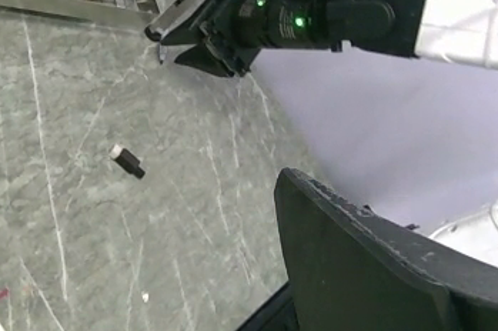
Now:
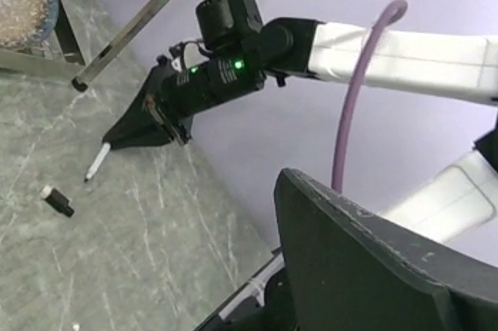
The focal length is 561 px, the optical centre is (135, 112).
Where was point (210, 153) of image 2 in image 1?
[290, 108]
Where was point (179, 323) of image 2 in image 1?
[252, 292]
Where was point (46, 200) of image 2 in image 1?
[115, 160]
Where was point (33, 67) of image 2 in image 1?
[103, 16]
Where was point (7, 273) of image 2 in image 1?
[75, 239]
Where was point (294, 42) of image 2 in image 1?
moved
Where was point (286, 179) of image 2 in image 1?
on the gripper
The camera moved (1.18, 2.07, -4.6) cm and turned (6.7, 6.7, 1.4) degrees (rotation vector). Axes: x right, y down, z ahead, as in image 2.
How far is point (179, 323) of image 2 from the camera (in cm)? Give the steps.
In image 1: (252, 292)
Lens distortion: small
Corrected for the turn = (252, 292) rotated by (-6.7, -6.7, -1.4) degrees = (194, 361)
Parallax in y = 361 - 323 = 38 px
Pixels from centre = 361 - 112 = 249 px
Depth = (focal length * move down - pixels from centre * move ahead) / parallax = (561 * 2.07 - 249 * (-4.6)) / 38 = (1161.27 - (-1145.4)) / 38 = 2306.67 / 38 = 60.7 cm
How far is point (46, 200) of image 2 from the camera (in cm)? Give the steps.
In image 1: (115, 160)
Lens distortion: small
Corrected for the turn = (115, 160) rotated by (-6.7, -6.7, -1.4) degrees = (50, 229)
Parallax in y = 229 - 200 = 29 px
Pixels from centre = 229 - 112 = 117 px
Depth = (focal length * move down - pixels from centre * move ahead) / parallax = (561 * 2.07 - 117 * (-4.6)) / 29 = (1161.27 - (-538.2)) / 29 = 1699.47 / 29 = 58.6 cm
